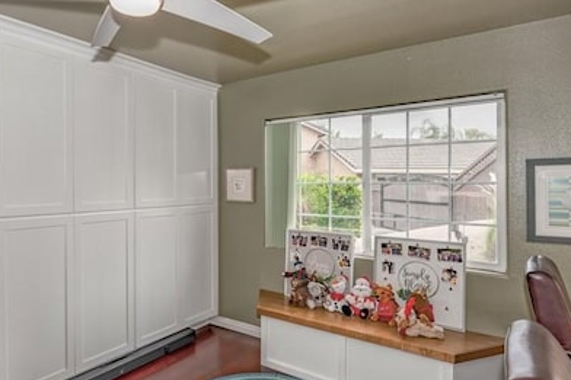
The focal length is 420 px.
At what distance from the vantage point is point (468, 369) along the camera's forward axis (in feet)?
8.64

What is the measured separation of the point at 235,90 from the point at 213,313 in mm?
2189

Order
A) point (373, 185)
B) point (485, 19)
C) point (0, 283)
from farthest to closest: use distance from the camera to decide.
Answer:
point (373, 185) > point (485, 19) > point (0, 283)

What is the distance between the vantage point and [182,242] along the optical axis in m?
3.69

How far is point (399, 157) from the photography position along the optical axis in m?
3.39

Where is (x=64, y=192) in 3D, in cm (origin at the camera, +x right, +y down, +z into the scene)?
(-146, 2, 258)

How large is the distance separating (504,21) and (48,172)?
9.66 feet

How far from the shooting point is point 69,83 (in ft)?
8.64

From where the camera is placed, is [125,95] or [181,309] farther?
[181,309]

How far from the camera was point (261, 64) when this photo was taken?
11.6ft

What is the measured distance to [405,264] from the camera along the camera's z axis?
10.3ft

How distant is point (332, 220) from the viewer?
12.1ft

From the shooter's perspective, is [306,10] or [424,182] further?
[424,182]

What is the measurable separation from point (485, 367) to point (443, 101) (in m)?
1.74

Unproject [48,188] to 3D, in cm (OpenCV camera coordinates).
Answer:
(-151, -1, 248)

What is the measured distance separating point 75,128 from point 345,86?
208 centimetres

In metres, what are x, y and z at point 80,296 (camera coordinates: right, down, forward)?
(-1.42, 0.74, 2.68)

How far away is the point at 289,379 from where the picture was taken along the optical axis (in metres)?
3.04

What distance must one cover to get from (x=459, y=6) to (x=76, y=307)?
2.97 metres

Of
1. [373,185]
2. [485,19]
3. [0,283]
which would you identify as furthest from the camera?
[373,185]

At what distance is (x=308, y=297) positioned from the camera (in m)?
3.33

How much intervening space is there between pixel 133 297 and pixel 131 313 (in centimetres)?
13

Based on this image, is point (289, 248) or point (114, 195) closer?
point (114, 195)
